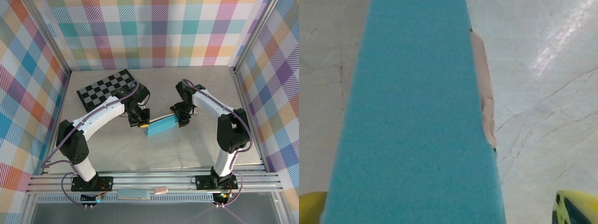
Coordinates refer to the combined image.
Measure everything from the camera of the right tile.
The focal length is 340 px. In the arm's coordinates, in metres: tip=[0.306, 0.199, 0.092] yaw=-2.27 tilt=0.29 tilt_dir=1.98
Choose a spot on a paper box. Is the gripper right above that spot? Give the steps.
Paper box: at (415, 131)
Where the gripper would land: (464, 40)
Error right in the picture ≈ -0.007 m
Error up in the picture ≈ 0.031 m (measured in the arm's xy plane; from this camera angle, the point appears below the landing spot)
Picture right, in the arm's axes = (cos(yaw), sin(yaw)) = (cos(-2.27), sin(-2.27)) = (-0.644, -0.765)
Picture up, in the arm's axes = (-sin(yaw), cos(yaw)) = (0.765, -0.644)
Move = error right × picture right + error up × picture up = -0.007 × (-0.644, -0.765) + 0.031 × (0.765, -0.644) = (0.028, -0.015) m
Goal = tip + move = (0.306, 0.199) + (0.028, -0.015) = (0.334, 0.184) m
Length of the move = √(0.028² + (-0.015)²) = 0.032 m
Lined up (within 0.02 m)? 0.032 ≥ 0.02, so no
